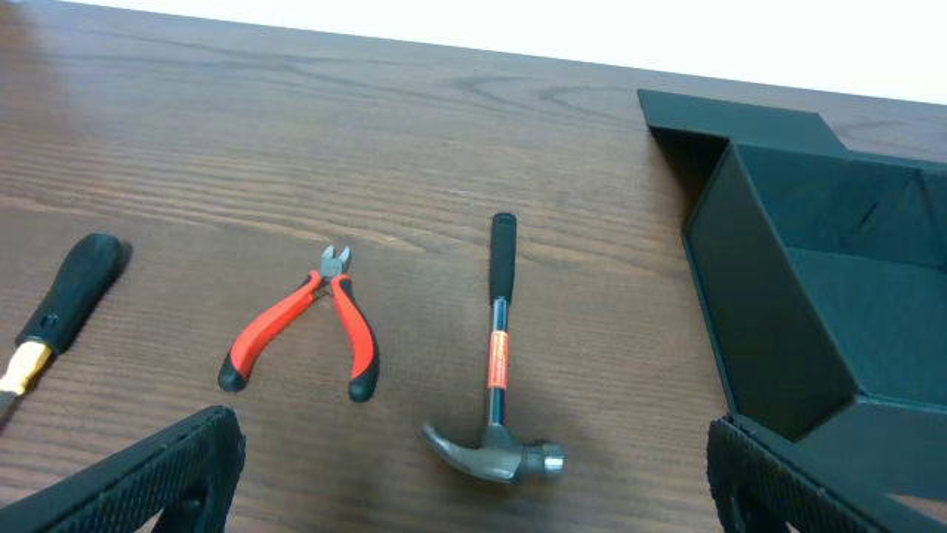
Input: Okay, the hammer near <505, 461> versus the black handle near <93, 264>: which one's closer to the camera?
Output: The hammer.
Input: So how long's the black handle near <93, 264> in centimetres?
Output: 7.0 centimetres.
